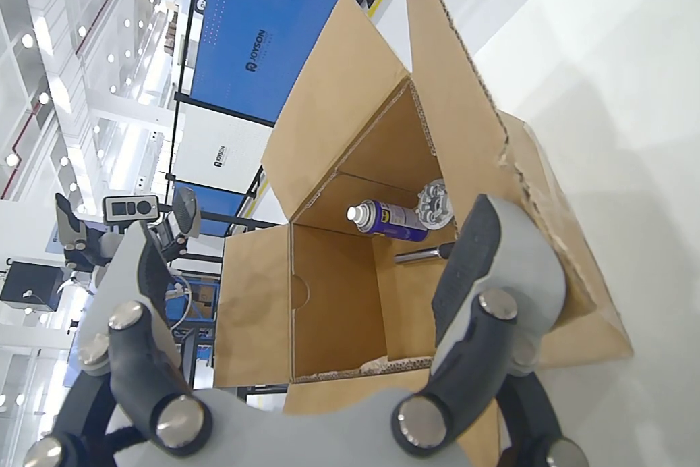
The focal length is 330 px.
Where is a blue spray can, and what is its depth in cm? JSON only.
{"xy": [373, 216], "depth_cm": 40.3}
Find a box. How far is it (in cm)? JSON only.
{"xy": [317, 300], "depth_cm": 45.7}
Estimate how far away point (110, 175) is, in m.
5.593
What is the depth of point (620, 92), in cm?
26.1
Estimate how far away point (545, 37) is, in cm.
33.1
